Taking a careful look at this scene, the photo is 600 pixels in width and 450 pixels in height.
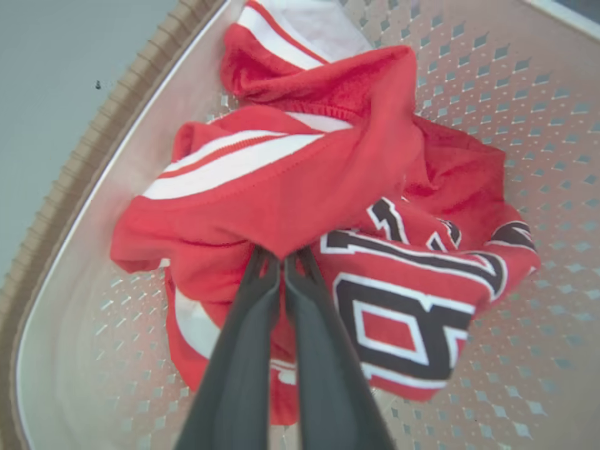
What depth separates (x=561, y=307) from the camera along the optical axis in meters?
0.16

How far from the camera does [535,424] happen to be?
0.14m

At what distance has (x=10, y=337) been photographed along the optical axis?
12.1 centimetres

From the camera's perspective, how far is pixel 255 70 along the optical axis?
0.15 metres

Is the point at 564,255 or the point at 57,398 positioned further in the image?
the point at 564,255

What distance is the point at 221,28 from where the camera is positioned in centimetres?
13.6

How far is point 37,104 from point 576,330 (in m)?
0.45

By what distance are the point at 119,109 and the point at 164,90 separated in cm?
2.2

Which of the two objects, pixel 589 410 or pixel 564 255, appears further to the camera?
pixel 564 255

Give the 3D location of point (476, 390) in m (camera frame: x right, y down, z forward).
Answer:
(0.103, 0.097, 0.180)

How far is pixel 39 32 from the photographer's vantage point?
0.936 feet

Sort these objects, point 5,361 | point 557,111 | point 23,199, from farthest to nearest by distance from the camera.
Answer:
point 23,199 > point 557,111 > point 5,361

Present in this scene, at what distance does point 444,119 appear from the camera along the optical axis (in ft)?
0.73

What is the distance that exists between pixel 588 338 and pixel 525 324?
0.04 metres

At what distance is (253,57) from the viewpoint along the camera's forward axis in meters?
0.14

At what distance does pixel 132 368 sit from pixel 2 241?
0.22 meters

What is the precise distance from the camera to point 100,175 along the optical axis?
0.424 ft

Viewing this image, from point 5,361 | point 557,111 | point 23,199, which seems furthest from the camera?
point 23,199

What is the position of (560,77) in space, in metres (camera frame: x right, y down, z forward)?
(0.131, -0.074, 0.149)

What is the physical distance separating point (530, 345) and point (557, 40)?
0.15 meters

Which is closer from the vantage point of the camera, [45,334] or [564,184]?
[45,334]

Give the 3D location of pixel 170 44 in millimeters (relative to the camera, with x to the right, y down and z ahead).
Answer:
(-54, -76, 123)

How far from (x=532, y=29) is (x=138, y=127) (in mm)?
189
